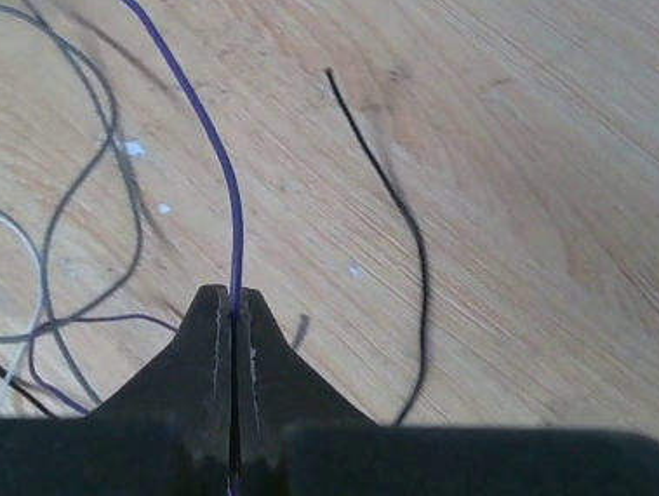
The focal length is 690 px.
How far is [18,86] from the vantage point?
1.074 feet

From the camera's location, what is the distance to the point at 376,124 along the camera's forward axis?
12.26 inches

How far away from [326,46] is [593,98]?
0.12 meters

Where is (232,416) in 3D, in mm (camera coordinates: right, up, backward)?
(-12, -20, -82)

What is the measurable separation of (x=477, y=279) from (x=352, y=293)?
0.05m

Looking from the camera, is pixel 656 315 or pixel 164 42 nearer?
pixel 656 315

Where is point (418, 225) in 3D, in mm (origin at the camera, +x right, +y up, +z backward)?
(38, 10, -304)

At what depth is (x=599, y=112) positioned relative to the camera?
30.5 cm

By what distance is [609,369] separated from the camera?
0.29 m

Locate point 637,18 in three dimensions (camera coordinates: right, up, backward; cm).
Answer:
(13.4, 10.0, -30.9)

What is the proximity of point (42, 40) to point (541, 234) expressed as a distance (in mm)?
257

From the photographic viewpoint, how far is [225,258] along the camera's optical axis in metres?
0.31

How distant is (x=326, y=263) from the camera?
30.5 centimetres

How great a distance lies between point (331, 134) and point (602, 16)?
129 mm

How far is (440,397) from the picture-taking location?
11.59 inches

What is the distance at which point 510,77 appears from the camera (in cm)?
31.0

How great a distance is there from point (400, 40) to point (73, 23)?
6.42 inches

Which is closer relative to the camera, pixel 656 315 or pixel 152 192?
pixel 656 315

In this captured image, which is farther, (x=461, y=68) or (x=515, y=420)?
(x=461, y=68)

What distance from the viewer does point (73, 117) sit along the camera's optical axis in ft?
1.06

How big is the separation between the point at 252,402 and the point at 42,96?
11.52 inches
